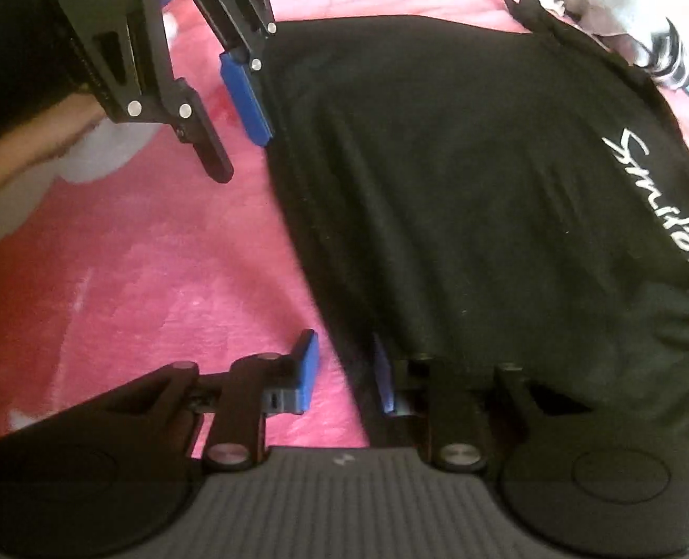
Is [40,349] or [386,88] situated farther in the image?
[386,88]

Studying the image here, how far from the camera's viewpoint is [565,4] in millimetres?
468

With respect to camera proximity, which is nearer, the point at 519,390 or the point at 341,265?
the point at 519,390

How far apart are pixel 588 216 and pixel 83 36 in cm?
27.1

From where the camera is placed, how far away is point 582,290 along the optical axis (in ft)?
0.598

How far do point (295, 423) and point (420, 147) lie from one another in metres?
0.163

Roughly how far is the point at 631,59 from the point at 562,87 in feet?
1.031

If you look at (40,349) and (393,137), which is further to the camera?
(393,137)

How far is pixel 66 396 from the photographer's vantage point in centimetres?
13.5

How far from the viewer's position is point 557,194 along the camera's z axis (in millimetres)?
214

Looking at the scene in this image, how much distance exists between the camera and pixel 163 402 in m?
0.073

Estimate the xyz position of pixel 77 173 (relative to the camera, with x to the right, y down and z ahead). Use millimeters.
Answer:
(-154, -58, 182)

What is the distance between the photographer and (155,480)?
0.046 meters

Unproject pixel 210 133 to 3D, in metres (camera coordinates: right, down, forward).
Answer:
(-0.055, -0.059, 0.145)

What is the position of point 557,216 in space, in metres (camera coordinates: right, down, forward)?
(0.125, -0.036, 0.205)

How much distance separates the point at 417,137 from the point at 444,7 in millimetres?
244

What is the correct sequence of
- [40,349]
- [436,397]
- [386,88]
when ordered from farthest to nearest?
1. [386,88]
2. [40,349]
3. [436,397]

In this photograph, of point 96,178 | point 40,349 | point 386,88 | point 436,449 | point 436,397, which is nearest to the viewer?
point 436,449

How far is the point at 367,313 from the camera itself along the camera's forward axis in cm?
16.8

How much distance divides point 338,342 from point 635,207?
233mm

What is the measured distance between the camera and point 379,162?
0.207m

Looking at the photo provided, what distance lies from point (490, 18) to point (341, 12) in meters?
0.182

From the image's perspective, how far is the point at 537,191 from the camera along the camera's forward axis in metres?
0.213
